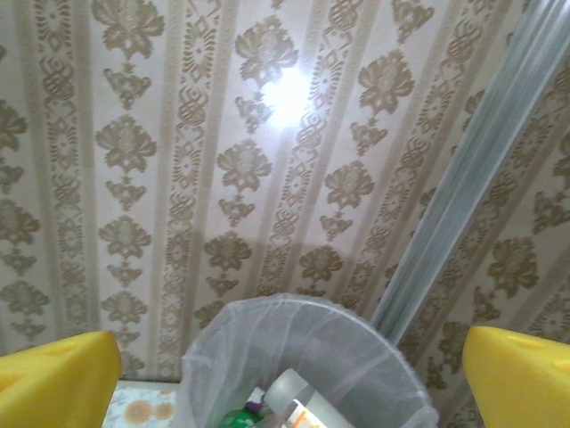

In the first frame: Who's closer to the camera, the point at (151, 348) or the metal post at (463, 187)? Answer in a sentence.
That would be the metal post at (463, 187).

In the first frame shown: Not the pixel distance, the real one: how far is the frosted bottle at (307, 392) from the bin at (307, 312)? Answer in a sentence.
That's roughly 0.106 metres.

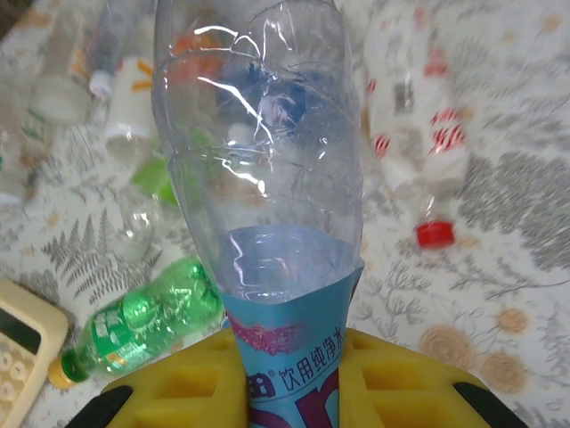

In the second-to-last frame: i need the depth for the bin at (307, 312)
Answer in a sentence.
It's roughly 0.471 metres from the lens.

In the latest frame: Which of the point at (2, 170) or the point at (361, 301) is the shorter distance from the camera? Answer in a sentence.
I'd say the point at (361, 301).

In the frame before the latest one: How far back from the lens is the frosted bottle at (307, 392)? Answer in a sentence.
Its depth is about 0.462 metres.

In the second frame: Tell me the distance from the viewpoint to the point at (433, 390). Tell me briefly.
Looks like 0.060 metres.

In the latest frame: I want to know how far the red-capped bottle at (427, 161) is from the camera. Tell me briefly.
Roughly 0.305 metres from the viewpoint.

